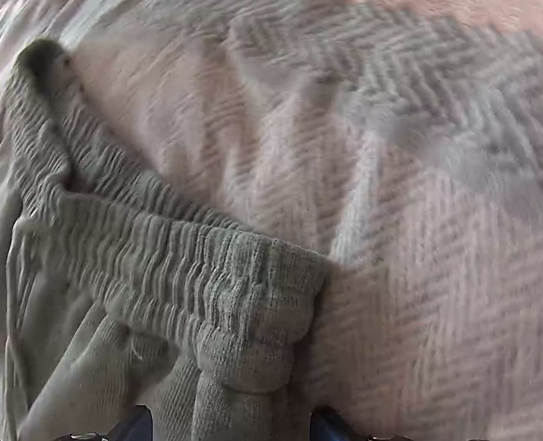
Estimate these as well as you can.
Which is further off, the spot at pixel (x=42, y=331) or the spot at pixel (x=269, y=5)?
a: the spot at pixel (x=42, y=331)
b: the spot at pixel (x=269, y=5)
a
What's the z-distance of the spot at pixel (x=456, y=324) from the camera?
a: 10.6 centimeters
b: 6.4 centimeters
a
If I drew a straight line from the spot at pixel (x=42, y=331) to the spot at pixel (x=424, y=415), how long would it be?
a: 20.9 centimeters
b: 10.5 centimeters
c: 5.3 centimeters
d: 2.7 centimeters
a
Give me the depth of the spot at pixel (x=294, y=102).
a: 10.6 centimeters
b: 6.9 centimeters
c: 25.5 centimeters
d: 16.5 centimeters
d
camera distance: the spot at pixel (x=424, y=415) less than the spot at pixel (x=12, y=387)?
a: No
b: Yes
b
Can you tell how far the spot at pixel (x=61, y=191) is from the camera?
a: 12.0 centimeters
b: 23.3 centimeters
b
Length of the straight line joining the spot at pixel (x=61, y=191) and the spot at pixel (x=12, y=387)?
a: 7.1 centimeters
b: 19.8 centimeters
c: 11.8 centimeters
c
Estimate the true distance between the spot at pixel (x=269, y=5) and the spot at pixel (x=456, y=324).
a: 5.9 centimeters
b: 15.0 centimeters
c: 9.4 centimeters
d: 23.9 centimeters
b
